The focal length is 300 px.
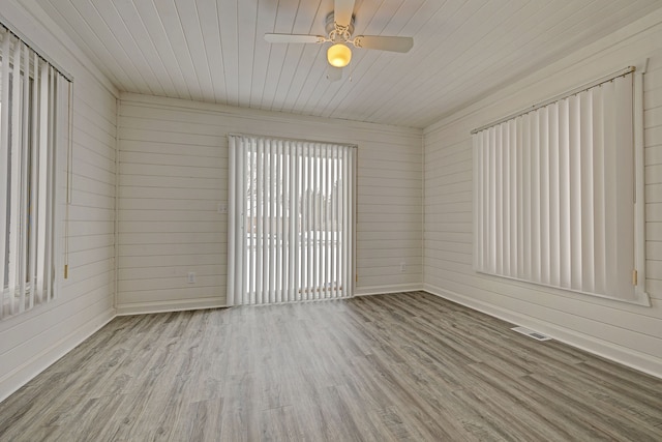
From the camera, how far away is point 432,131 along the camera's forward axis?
4.67 metres

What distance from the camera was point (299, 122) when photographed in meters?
4.24

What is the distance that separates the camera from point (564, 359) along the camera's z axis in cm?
241

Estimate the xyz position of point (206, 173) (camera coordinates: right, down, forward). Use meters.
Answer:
(-1.62, -0.62, 3.85)

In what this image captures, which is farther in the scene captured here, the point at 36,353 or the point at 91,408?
the point at 36,353

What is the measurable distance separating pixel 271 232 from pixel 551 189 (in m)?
3.19

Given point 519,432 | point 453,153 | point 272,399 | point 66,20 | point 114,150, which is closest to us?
point 519,432

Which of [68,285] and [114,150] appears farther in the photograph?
[114,150]

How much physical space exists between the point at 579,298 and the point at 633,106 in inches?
63.9

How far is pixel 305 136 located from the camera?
4.28 m

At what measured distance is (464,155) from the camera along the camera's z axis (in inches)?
159

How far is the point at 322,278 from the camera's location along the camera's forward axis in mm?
4270

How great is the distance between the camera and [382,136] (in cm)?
467

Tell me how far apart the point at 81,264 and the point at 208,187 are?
1556 millimetres

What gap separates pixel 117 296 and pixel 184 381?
2085 millimetres

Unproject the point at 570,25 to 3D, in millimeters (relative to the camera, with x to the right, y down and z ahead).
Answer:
(1842, -1504, 2279)

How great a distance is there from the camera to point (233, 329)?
3.10 m

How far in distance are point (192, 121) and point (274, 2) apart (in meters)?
2.26

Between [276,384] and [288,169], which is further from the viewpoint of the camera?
[288,169]

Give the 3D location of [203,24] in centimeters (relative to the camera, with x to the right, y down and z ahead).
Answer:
(-98, -151, 228)

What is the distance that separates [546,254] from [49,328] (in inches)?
174

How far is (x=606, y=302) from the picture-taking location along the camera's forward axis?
2461mm

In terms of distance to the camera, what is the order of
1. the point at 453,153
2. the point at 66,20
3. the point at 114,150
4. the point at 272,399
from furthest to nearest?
the point at 453,153 → the point at 114,150 → the point at 66,20 → the point at 272,399
